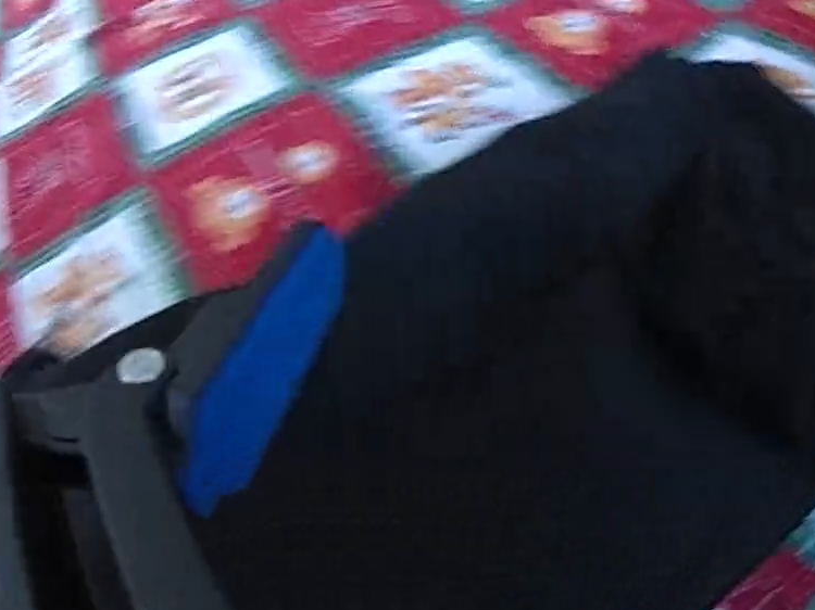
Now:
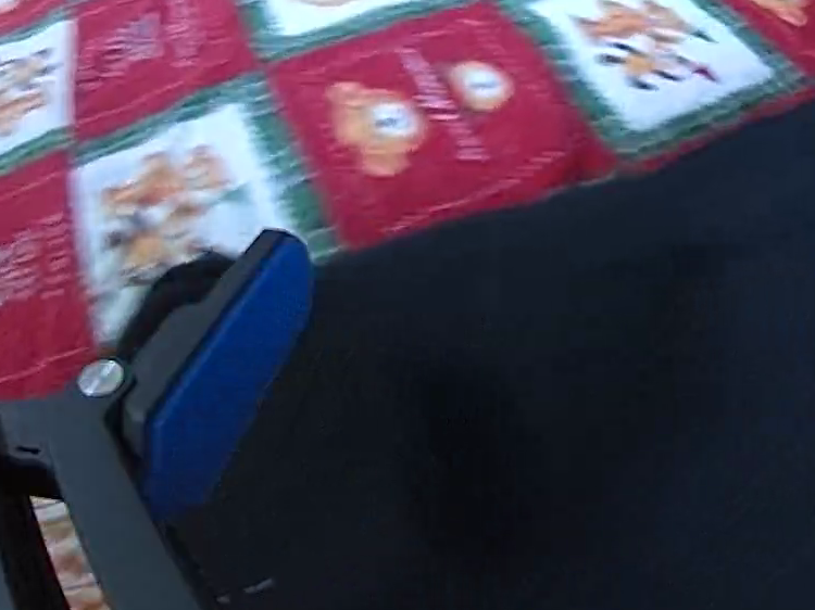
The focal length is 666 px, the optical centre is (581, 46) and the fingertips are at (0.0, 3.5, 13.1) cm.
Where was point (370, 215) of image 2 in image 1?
[226, 279]
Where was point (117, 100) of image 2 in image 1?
[40, 222]
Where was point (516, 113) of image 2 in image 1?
[333, 181]
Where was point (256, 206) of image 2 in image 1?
[146, 288]
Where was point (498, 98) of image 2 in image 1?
[319, 171]
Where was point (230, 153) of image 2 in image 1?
[126, 249]
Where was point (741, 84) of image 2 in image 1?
[527, 118]
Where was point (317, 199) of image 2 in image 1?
[189, 274]
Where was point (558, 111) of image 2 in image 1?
[365, 174]
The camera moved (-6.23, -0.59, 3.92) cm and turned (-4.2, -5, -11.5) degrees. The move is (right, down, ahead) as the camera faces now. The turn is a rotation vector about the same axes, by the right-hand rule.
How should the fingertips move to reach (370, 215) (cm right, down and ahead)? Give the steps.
In image 1: (226, 279)
Lens distortion: too large to triangulate
Depth by eye ~ 18.8 cm
Right of the camera ~ -6.4 cm
Down from the camera ~ 5.1 cm
Offset = (right, down, depth) - fingertips = (-6.4, 5.1, 18.8) - (0.0, 3.5, 13.1) = (-6.4, 1.6, 5.7) cm
If I closed now, would that point be between the fingertips? no
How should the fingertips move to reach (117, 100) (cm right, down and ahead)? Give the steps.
In image 1: (40, 222)
Lens distortion: too large to triangulate
Depth by eye ~ 21.1 cm
Right of the camera ~ -17.9 cm
Down from the camera ~ 2.1 cm
Offset = (right, down, depth) - fingertips = (-17.9, 2.1, 21.1) - (0.0, 3.5, 13.1) = (-17.9, -1.4, 8.0) cm
If I closed now, would that point be between the fingertips? no
